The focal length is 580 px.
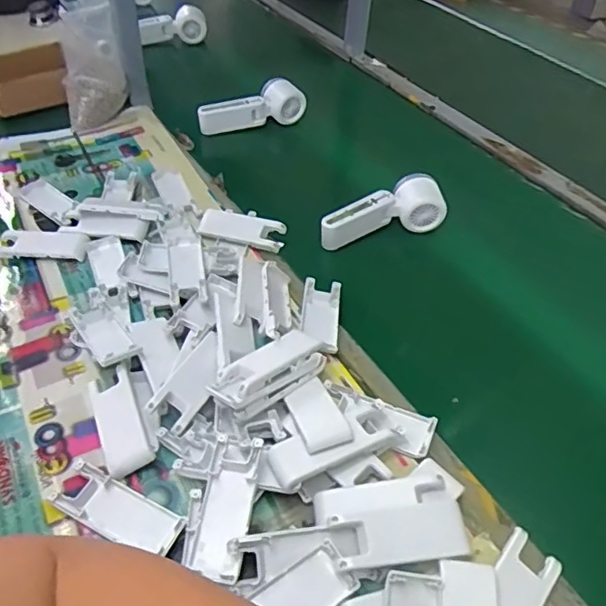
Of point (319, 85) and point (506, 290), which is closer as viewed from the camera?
point (506, 290)

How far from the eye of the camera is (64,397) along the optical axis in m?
0.53

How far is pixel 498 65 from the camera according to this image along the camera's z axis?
1115 mm

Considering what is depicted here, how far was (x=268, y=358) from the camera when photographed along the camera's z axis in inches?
20.78

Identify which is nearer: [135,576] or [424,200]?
[135,576]

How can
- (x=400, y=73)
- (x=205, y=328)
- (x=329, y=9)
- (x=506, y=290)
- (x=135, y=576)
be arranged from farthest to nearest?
(x=329, y=9) > (x=400, y=73) > (x=506, y=290) > (x=205, y=328) > (x=135, y=576)

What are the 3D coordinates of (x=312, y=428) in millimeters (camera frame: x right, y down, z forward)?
(8, 103, 479)

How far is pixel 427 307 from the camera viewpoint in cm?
66.5

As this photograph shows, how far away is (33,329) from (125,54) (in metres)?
0.46

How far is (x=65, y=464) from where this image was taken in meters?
0.48

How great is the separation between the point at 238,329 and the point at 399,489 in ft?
0.69

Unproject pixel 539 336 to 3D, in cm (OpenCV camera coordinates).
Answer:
(25.4, 3.5, 62.5)

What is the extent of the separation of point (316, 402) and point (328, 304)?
0.478 ft

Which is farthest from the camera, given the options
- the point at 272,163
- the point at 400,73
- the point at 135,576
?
the point at 400,73

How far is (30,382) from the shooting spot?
53.9cm

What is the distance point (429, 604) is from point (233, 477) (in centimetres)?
16.6

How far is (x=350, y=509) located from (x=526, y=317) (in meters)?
0.33

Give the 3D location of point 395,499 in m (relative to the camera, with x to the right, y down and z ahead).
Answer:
(0.070, 0.148, 0.445)

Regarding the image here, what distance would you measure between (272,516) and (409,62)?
3.002 feet

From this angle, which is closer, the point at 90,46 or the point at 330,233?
the point at 330,233

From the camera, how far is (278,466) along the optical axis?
0.46 meters

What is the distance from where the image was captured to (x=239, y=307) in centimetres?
57.3

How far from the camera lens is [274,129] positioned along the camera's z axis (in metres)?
0.95
